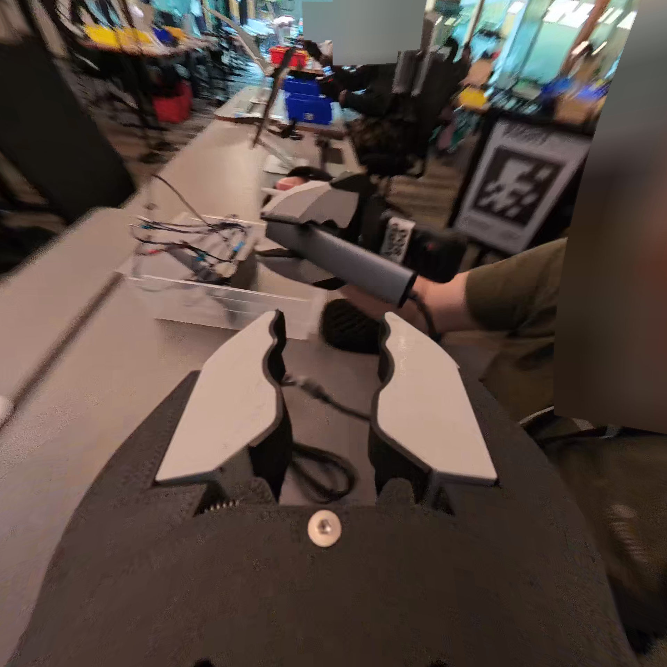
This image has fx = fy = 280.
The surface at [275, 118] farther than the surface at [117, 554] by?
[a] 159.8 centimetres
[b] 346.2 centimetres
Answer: [a]
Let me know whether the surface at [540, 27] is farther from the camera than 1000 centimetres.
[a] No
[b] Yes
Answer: [a]
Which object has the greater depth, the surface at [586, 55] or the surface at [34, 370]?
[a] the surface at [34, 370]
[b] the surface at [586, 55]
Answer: [b]
